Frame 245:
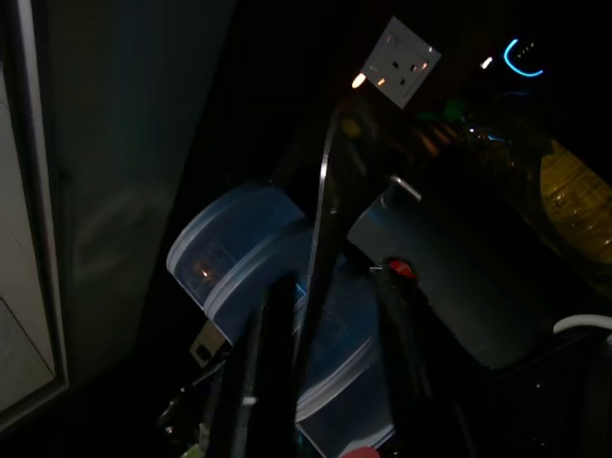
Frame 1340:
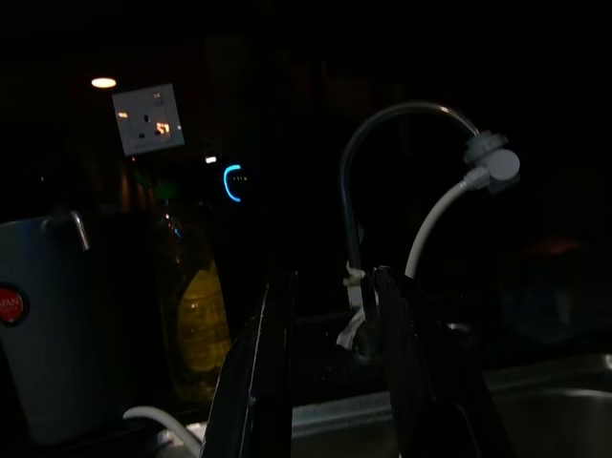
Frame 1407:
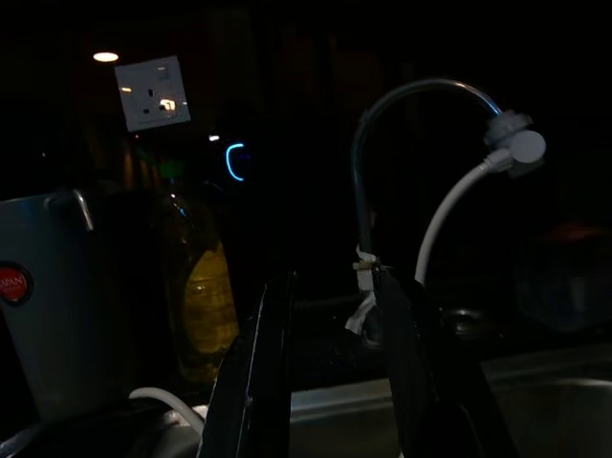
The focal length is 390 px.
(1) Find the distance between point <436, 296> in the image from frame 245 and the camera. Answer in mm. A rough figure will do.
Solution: 436
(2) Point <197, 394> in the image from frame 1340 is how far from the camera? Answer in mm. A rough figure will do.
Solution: 450
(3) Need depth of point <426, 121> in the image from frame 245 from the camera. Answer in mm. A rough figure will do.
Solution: 414
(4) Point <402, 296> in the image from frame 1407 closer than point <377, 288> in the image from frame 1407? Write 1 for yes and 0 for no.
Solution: 1
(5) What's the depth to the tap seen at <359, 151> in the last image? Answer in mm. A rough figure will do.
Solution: 413
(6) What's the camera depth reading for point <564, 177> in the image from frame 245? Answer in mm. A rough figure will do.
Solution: 369
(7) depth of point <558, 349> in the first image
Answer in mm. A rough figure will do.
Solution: 385
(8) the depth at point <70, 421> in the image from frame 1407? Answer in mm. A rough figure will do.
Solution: 394
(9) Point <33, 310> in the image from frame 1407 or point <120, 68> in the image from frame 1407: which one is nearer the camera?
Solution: point <33, 310> in the image from frame 1407
